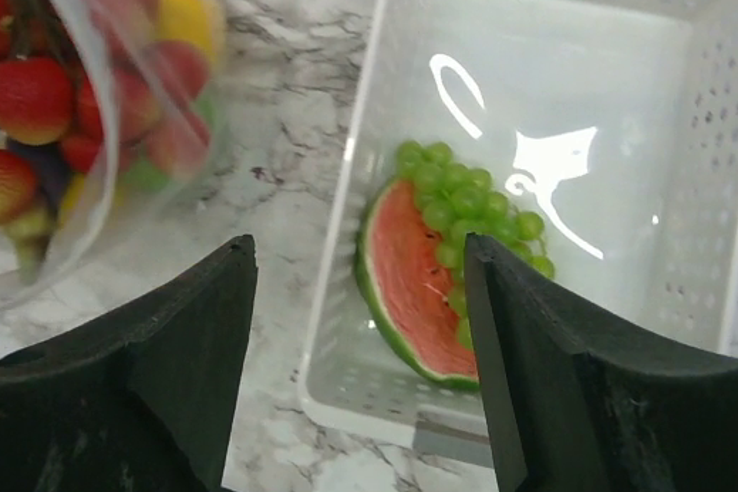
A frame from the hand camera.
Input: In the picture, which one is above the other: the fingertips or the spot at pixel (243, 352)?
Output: In the picture, the fingertips are above the spot at pixel (243, 352).
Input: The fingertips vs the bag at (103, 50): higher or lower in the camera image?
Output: In the camera image, the fingertips appear lower than the bag at (103, 50).
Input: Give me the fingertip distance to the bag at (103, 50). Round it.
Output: Approximately 12 cm.
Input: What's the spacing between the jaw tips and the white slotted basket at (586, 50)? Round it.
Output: 29 cm.
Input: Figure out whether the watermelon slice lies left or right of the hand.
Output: Going by the photo, right.
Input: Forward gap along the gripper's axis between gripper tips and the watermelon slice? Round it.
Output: Approx. 9 cm.
